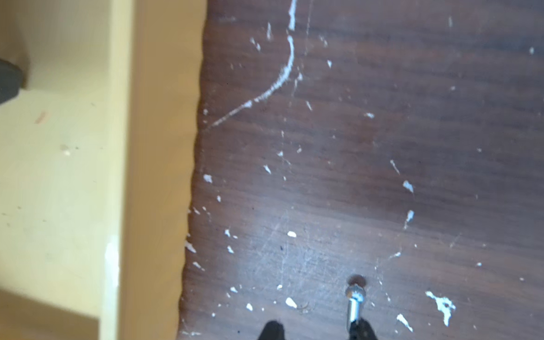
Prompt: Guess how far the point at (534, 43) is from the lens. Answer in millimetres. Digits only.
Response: 115

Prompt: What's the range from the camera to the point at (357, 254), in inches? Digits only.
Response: 5.8

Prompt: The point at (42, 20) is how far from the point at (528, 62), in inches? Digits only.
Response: 8.8

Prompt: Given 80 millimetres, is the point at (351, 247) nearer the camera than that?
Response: No

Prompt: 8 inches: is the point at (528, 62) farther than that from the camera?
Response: No

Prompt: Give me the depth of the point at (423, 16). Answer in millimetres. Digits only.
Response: 124

